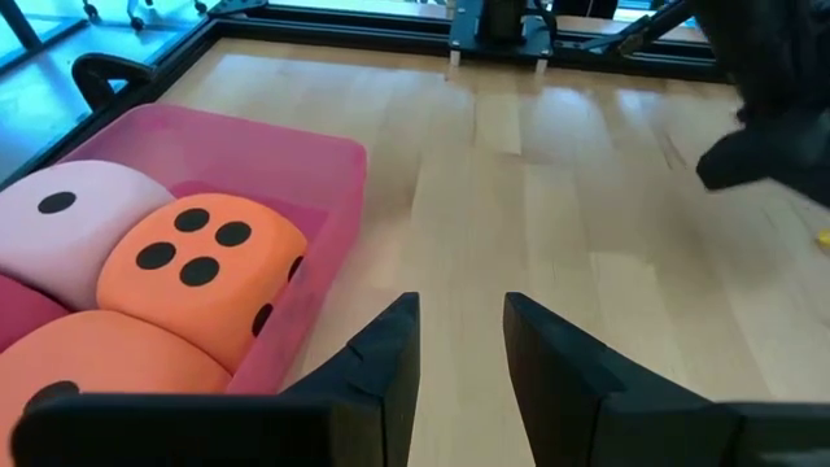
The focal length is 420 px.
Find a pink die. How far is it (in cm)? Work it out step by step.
Pixel: (59, 227)
Opposite edges: (24, 280), (110, 162)
Size in pixels = √((110 − 24)² + (280 − 162)²) = 146 px
True size ≈ 7.8 cm
Distance = focal length × true size / size in pixels = 420 × 7.8 / 146 = 22.4 cm
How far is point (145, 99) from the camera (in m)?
0.433
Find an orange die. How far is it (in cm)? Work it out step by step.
Pixel: (201, 265)
Opposite edges: (131, 230), (271, 300)
Size in pixels = √((271 − 131)² + (300 − 230)²) = 157 px
True size ≈ 7.9 cm
Distance = focal length × true size / size in pixels = 420 × 7.9 / 157 = 21.1 cm
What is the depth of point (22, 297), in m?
0.197
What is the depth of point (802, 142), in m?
0.242
